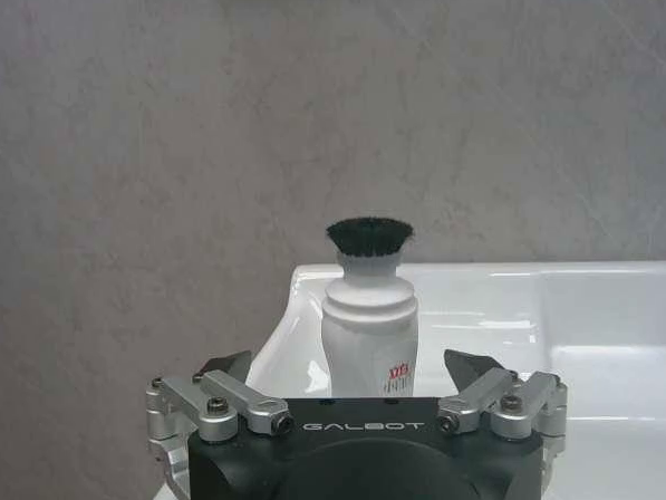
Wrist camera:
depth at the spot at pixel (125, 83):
0.42 metres
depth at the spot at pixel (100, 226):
0.46 metres
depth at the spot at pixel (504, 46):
0.36 metres
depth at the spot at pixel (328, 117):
0.39 metres
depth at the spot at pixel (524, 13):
0.35 metres
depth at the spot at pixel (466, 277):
0.39 metres
